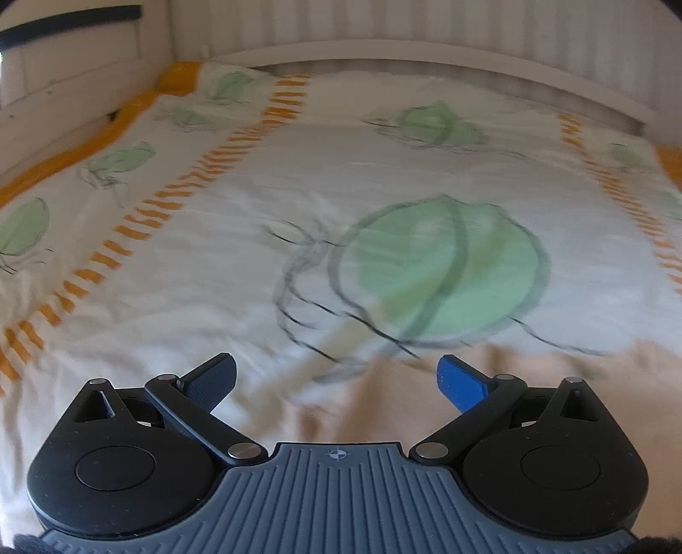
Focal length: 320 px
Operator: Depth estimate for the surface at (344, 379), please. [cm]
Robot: 21.8
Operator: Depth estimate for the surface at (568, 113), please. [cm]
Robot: 68.4
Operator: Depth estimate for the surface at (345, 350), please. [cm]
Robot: 23.9
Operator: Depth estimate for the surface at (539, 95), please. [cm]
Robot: 73.7
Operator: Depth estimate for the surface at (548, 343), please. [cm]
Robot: 21.9
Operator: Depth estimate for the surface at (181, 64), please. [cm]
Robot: 78.1
